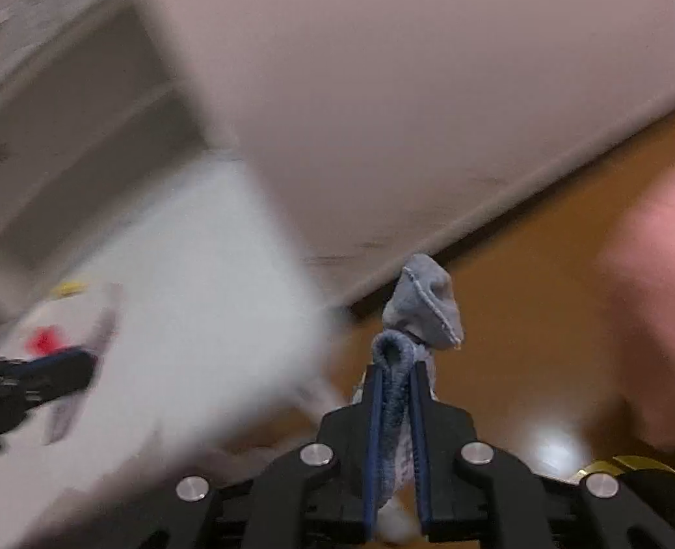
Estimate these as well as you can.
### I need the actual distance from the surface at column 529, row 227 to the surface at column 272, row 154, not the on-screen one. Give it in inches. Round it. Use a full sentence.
distance from the surface at column 529, row 227 to the surface at column 272, row 154 is roughly 31 inches

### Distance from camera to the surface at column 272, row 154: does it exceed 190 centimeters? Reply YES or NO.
NO.

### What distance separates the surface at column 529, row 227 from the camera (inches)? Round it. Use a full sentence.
The surface at column 529, row 227 sits 43 inches from the camera.

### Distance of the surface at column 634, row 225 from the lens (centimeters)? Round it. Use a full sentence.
The distance from the camera to the surface at column 634, row 225 is 46 centimeters.

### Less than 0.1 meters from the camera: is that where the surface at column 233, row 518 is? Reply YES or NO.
YES.

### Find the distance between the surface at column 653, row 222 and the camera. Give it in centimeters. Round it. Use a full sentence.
The estimated depth of the surface at column 653, row 222 from the camera is 44 centimeters.

